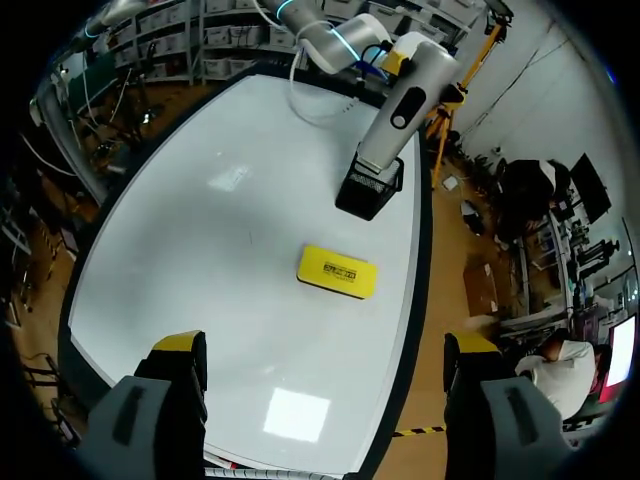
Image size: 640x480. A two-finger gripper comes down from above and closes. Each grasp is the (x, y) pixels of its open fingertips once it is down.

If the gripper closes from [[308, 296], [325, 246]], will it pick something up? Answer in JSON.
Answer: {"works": true}

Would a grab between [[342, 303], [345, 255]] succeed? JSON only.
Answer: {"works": true}

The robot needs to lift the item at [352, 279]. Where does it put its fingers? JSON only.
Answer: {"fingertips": [[322, 247], [326, 300]]}

